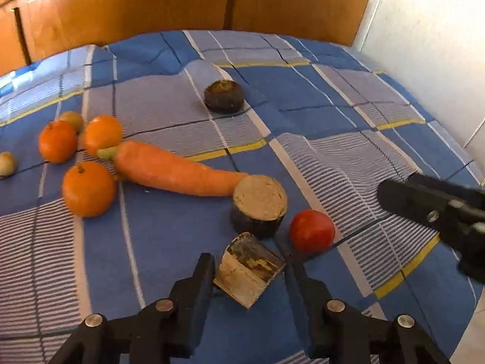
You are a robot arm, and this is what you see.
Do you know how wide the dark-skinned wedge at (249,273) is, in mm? 27 millimeters
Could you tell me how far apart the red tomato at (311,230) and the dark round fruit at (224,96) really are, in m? 0.156 meters
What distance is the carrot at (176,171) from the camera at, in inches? 6.2 inches
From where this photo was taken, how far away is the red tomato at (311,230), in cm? 14.2 centimeters
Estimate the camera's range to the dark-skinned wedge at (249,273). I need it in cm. 11.2 centimeters
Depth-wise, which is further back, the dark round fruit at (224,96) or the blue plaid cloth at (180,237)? the dark round fruit
